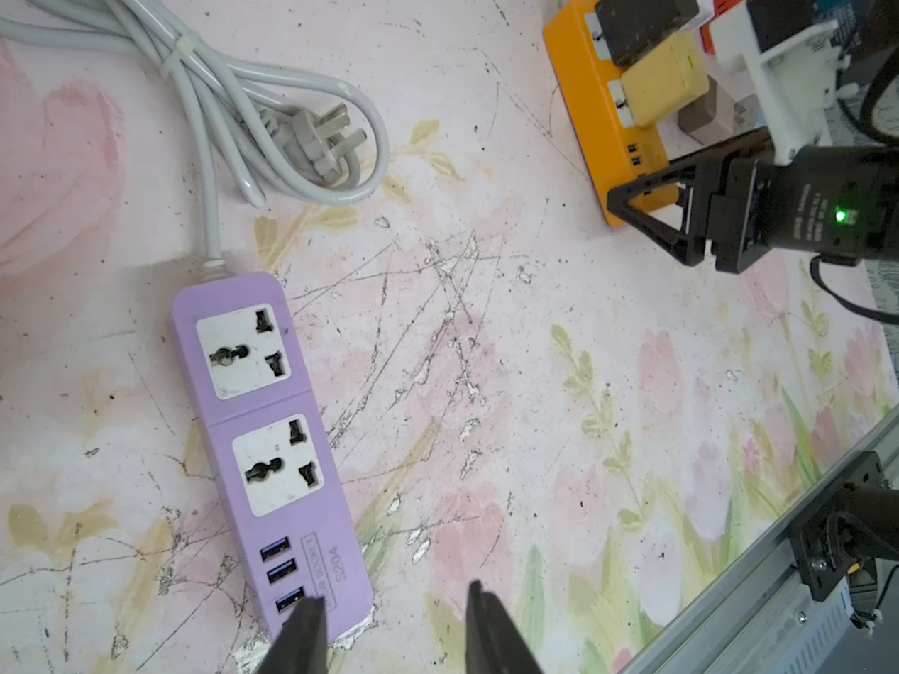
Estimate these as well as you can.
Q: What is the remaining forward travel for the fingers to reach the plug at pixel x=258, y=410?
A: 116 millimeters
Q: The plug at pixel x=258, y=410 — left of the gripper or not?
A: yes
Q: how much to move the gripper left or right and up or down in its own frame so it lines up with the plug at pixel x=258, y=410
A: left 61 millimeters, then down 28 millimeters
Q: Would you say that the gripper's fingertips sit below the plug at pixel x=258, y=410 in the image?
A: yes
